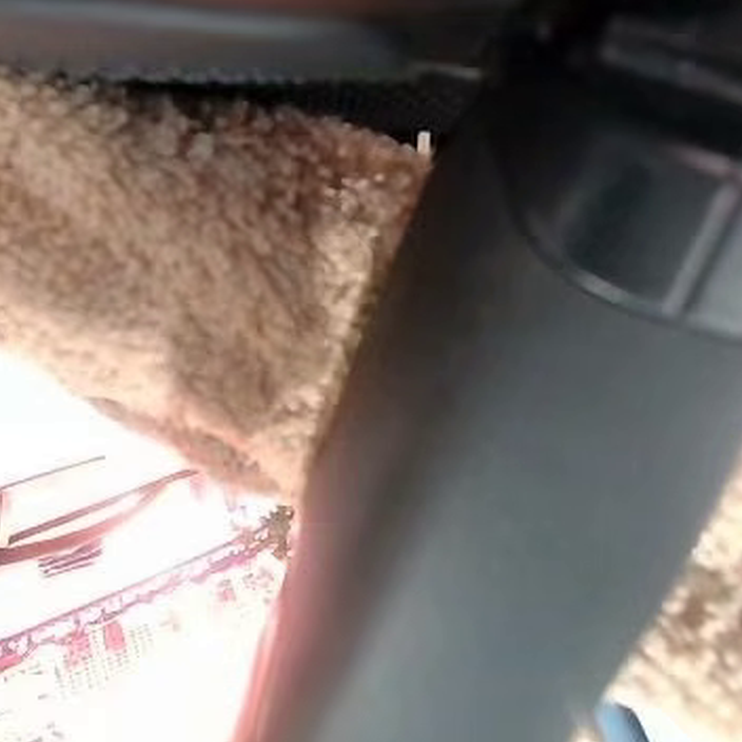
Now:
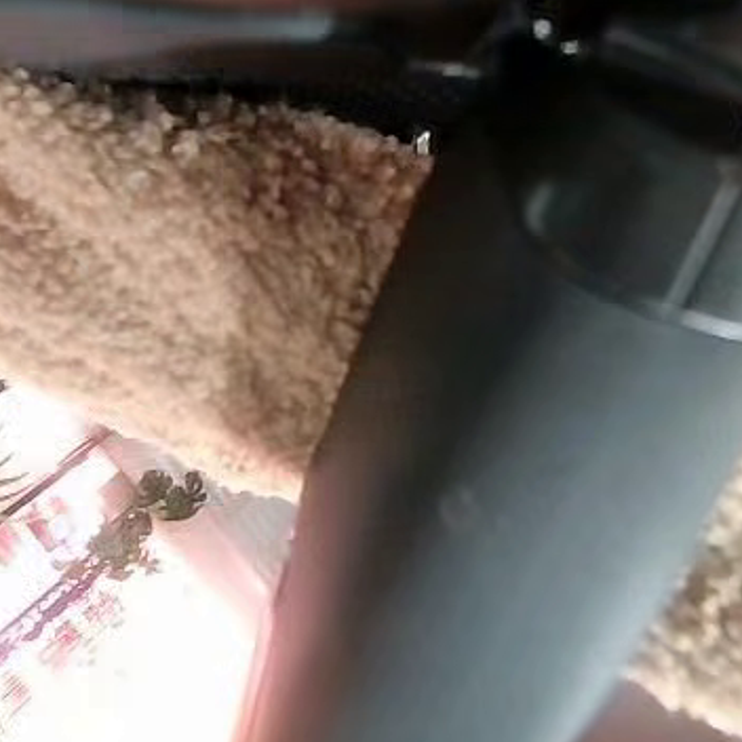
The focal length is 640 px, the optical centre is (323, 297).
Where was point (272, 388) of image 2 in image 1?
moved
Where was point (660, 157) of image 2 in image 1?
on the gripper
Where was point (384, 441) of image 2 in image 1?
on the gripper
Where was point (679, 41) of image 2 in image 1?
on the gripper
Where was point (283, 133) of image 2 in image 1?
moved
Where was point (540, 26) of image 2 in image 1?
on the gripper
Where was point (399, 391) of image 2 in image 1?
on the gripper
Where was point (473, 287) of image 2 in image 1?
on the gripper
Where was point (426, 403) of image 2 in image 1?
on the gripper
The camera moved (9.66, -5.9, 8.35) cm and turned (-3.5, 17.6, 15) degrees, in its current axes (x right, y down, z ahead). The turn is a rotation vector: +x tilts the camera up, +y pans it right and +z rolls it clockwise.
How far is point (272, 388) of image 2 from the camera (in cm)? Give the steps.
Same point in image 1: it moved, so can't triangulate
Depth ≈ 9.7 cm
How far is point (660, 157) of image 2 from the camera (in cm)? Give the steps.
Same point in image 1: it moves with the camera, so can't triangulate
Depth ≈ 5.1 cm
